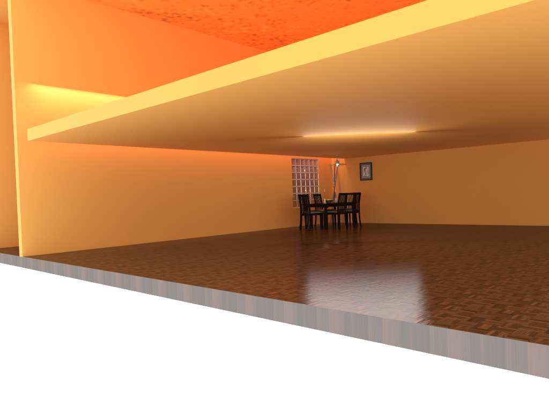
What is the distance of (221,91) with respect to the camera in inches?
163

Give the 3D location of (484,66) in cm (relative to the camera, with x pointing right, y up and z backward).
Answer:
(158, 105, -359)

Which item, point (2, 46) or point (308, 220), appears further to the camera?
point (308, 220)

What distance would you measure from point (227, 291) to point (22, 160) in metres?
4.92

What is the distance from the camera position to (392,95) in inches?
180

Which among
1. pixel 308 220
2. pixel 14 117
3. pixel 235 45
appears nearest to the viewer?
pixel 14 117

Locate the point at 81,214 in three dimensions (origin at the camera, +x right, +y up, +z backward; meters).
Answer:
(-3.21, -0.15, -7.90)

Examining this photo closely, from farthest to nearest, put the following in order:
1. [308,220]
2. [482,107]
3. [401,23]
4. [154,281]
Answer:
[308,220], [482,107], [154,281], [401,23]

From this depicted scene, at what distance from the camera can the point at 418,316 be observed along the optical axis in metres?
3.01

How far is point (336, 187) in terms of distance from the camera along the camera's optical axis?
12.9 metres

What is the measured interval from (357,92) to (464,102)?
1.44 meters

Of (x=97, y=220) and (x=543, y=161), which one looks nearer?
(x=97, y=220)

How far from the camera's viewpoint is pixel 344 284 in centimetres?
413

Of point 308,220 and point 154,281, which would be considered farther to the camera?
point 308,220

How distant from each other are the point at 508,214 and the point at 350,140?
416 centimetres

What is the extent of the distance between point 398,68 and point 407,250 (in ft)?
11.0

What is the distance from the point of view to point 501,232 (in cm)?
852

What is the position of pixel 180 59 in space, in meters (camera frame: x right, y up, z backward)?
(-1.85, 2.90, -9.40)

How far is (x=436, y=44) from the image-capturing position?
3.02m

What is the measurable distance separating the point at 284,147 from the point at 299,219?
125 inches

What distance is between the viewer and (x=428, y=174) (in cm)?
1114

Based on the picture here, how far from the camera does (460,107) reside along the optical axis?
5371mm

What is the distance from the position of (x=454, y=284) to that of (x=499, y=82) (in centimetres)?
181
